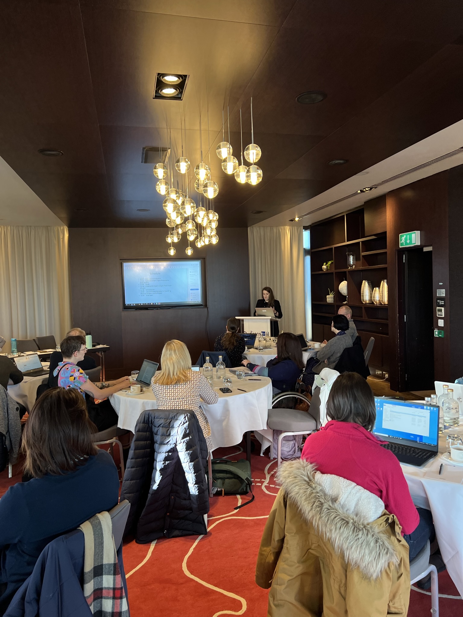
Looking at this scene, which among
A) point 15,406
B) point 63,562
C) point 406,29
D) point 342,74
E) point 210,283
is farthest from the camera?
point 210,283

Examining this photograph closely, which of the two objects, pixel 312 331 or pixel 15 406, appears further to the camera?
pixel 312 331

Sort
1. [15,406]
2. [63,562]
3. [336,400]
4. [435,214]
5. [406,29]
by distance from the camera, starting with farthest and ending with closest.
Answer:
[435,214] > [15,406] > [406,29] > [336,400] > [63,562]

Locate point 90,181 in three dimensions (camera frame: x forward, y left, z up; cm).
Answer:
(547, 177, 160)

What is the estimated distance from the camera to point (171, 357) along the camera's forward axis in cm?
329

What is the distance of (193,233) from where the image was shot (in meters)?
5.80

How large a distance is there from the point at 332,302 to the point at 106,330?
5.22 meters

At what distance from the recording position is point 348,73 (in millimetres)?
2838

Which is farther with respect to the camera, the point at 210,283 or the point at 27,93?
the point at 210,283

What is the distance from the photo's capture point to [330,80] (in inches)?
115

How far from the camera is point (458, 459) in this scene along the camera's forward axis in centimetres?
223

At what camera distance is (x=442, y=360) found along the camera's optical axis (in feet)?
20.3

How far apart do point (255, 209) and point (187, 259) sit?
2346mm

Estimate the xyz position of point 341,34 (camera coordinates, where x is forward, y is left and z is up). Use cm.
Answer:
(242, -61, 152)

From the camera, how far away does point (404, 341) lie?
23.9 ft

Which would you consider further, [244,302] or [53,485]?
[244,302]

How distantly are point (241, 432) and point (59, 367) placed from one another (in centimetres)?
169

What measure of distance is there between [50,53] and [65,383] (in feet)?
7.79

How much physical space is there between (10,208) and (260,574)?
807 cm

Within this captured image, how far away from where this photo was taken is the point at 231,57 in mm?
2637

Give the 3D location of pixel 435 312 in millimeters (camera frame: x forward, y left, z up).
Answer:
(6312, -2946, -55)

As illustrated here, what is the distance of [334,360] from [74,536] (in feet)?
15.2

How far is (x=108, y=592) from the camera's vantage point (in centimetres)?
152
